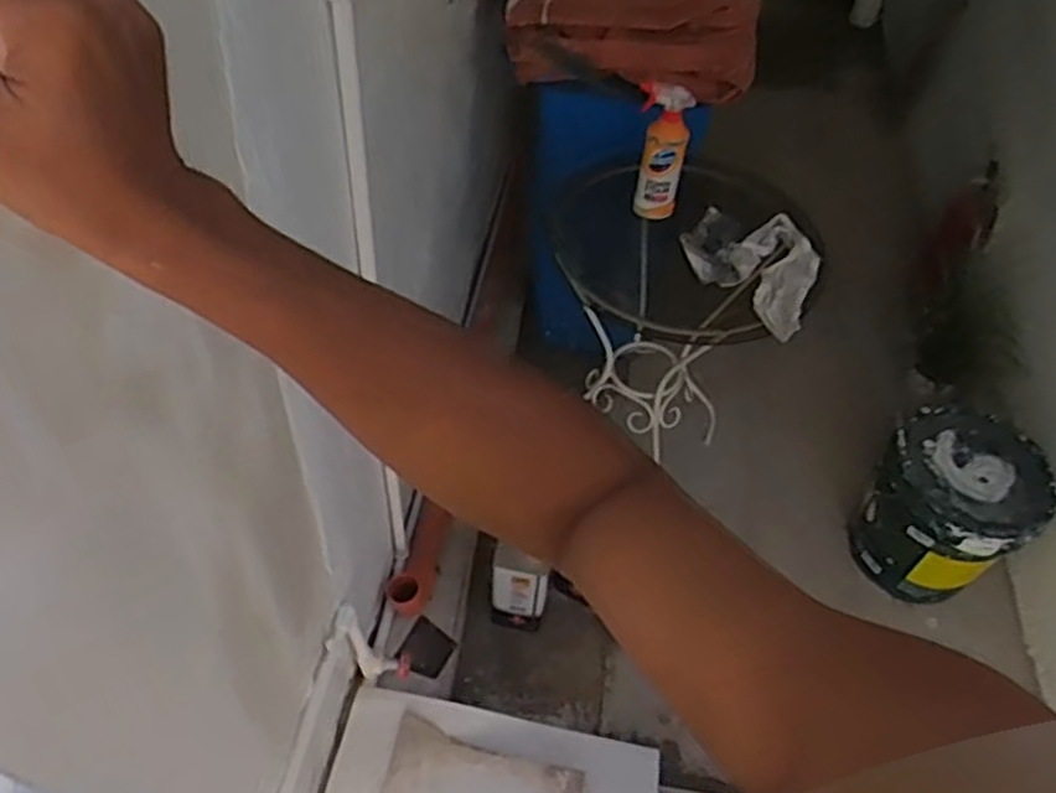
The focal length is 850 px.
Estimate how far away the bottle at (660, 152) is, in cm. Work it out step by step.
Edge pixels: (669, 85), (658, 220)
Actual span ~ 23.3 cm
Span in pixels = sqrt((669 - 658)**2 + (220 - 85)**2) = 135 px
Depth = focal length * actual span / span in pixels = 850 * 23.3 / 135 = 146.7 cm
